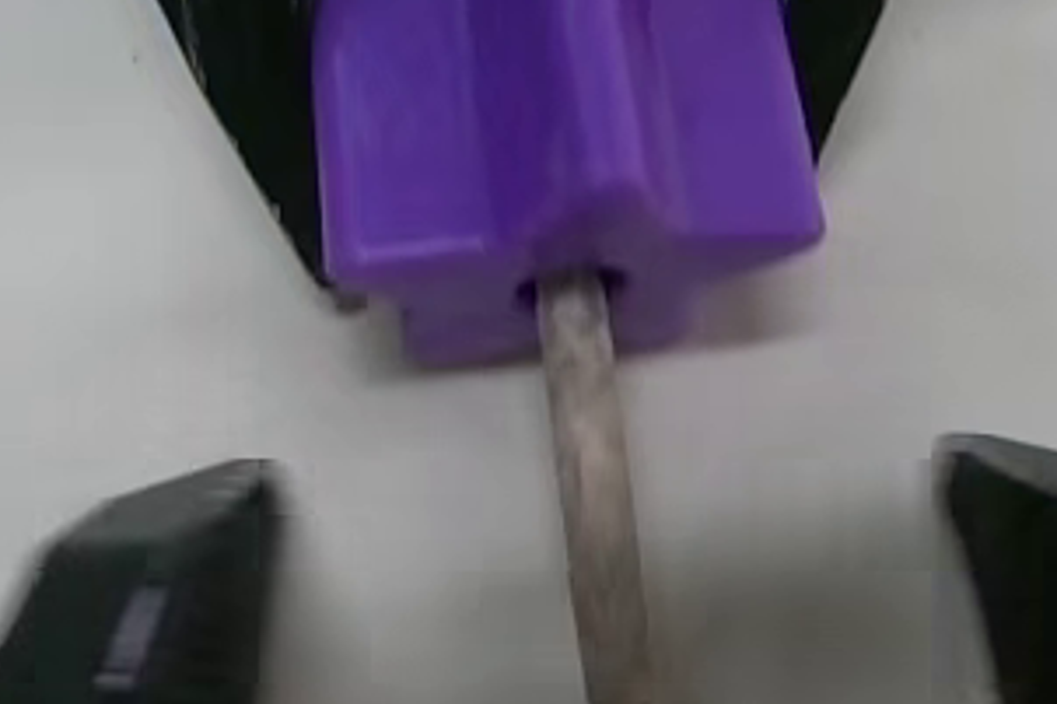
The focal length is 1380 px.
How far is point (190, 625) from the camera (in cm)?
8.3
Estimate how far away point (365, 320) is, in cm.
10.8
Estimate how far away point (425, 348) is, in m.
0.103
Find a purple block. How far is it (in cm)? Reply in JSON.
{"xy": [547, 50], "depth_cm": 8.7}
